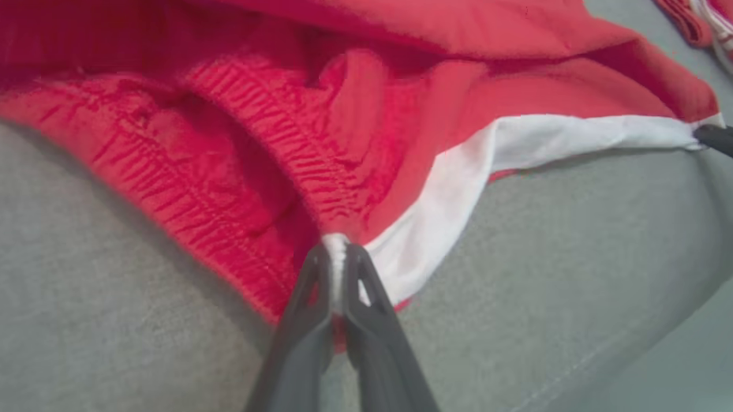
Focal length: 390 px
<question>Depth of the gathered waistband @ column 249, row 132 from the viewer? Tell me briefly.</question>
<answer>Estimated at 13.0 centimeters.</answer>
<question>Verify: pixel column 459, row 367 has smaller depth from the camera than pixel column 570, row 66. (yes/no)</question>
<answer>yes</answer>
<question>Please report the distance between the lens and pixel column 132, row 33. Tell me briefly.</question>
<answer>About 12.4 centimeters.</answer>
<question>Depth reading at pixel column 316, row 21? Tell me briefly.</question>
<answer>13.7 centimeters from the camera.</answer>
